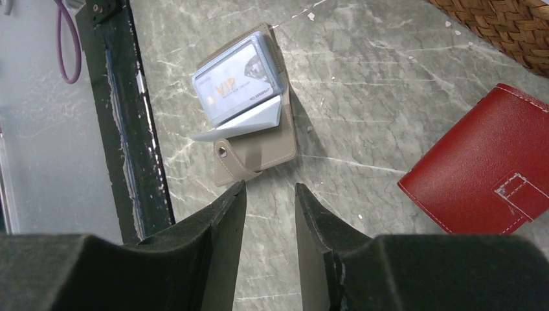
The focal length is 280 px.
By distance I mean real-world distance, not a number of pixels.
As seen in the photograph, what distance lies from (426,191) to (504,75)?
0.344 feet

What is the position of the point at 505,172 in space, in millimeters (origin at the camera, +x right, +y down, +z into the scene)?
(153, 12, 187)

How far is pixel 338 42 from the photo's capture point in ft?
0.878

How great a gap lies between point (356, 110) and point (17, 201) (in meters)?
0.770

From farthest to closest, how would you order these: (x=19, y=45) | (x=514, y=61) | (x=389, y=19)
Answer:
(x=19, y=45) → (x=389, y=19) → (x=514, y=61)

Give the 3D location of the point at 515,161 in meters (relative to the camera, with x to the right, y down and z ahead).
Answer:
(0.157, 0.005, 0.185)

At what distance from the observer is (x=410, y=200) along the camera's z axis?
0.245m

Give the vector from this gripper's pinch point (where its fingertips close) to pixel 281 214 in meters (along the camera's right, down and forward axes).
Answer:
(0.008, 0.047, 0.157)

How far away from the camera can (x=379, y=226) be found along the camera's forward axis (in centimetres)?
25.9

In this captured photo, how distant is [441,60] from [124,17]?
42.9 cm

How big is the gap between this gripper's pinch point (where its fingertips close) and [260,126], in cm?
13.2

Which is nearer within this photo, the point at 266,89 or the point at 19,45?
the point at 266,89

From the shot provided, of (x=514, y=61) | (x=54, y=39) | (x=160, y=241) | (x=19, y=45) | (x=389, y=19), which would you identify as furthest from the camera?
(x=19, y=45)

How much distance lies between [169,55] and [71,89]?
0.813 feet

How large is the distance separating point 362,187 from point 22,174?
2.367 ft

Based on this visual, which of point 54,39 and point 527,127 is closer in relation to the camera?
point 527,127

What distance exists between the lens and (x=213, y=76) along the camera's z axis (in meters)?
0.307

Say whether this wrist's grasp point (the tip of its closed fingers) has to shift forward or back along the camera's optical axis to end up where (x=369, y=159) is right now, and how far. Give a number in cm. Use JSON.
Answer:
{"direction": "forward", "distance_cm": 11.0}

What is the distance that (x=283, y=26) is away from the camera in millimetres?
294

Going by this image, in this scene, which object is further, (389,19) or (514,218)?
(389,19)

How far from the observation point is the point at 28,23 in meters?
0.557

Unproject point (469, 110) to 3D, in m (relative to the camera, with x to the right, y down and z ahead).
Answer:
(0.151, -0.035, 0.221)

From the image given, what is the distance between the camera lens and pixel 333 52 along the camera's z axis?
271 millimetres

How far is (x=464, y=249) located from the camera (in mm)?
32

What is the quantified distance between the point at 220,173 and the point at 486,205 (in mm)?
238

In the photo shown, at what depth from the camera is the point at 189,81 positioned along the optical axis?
0.361 m

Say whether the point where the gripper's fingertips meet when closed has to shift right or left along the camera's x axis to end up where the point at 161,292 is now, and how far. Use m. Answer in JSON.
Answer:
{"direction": "left", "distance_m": 0.016}
